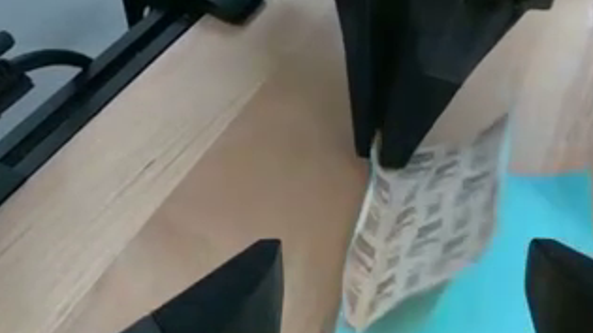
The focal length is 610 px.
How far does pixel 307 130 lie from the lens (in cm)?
23.2

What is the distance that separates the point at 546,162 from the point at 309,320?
0.11 metres

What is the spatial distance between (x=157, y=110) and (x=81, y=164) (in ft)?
0.11

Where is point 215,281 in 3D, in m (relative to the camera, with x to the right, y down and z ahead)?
(-0.011, 0.016, 0.087)

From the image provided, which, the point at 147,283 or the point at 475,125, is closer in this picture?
the point at 147,283

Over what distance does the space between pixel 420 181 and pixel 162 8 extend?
0.14 meters

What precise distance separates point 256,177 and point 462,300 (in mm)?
82

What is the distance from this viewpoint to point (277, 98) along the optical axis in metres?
0.24

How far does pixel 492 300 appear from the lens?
184 mm

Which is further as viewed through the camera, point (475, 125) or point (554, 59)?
point (554, 59)

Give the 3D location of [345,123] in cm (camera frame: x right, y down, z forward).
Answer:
(1.9, -1.7, 23.6)

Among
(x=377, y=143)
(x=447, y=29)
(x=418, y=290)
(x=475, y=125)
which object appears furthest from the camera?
(x=475, y=125)

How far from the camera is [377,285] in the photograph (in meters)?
0.18

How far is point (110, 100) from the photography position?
23.8 centimetres

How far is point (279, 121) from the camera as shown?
235 millimetres

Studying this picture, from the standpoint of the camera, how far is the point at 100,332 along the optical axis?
0.18m

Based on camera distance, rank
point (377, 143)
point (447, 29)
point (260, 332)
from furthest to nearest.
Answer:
point (377, 143)
point (447, 29)
point (260, 332)

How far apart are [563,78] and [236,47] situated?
14.3 centimetres

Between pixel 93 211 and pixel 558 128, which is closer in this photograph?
pixel 93 211

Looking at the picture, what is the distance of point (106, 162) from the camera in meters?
0.22

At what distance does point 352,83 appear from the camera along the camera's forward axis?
21.2 cm

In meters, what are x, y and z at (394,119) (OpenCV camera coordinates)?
(0.034, -0.016, 0.206)
